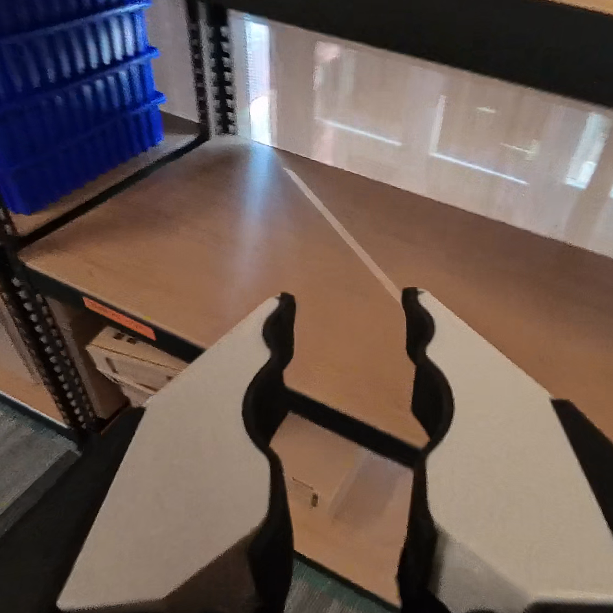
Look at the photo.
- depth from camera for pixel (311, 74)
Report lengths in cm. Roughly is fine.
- 114 cm
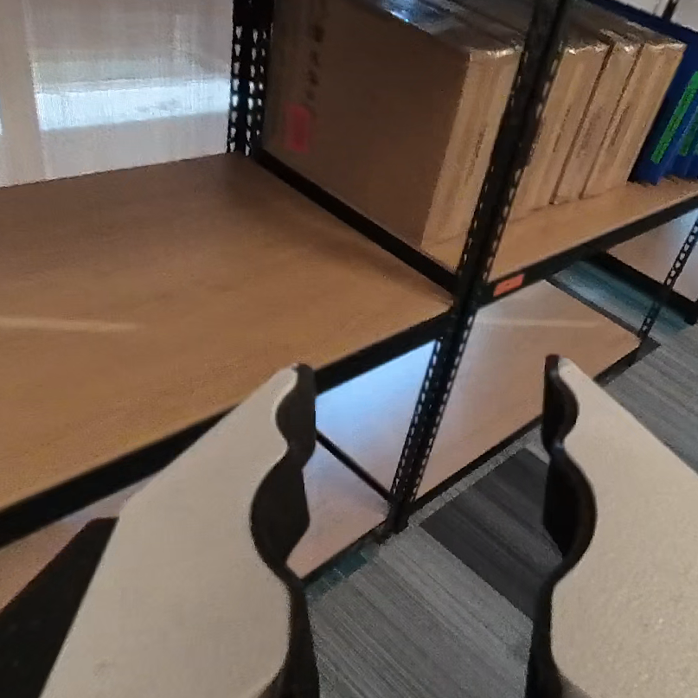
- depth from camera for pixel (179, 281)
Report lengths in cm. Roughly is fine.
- 110 cm
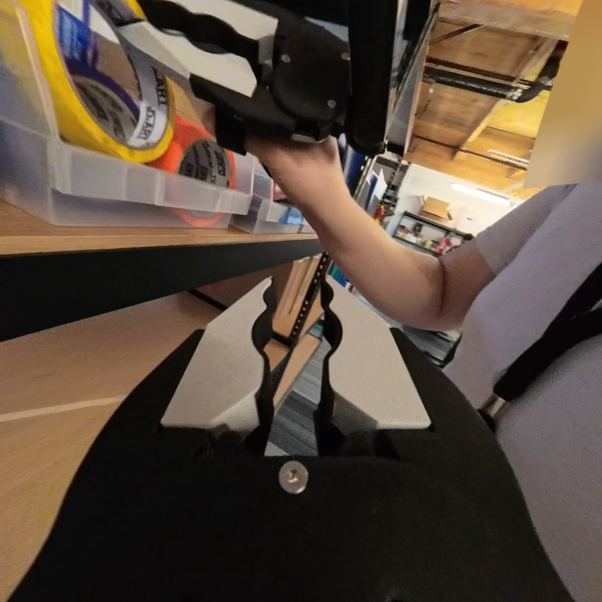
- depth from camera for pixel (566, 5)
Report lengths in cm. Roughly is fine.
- 168 cm
